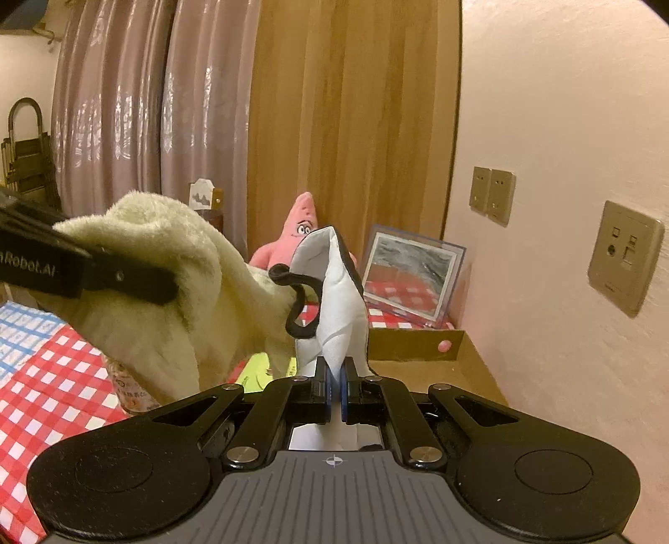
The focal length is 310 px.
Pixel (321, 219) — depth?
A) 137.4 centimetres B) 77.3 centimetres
B
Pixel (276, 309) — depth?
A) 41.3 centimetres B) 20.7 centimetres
B
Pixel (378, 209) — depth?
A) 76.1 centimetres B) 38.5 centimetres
A
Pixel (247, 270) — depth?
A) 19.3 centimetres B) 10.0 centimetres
A
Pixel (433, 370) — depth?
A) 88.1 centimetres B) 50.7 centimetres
B
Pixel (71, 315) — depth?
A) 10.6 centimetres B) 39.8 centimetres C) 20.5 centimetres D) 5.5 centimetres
A
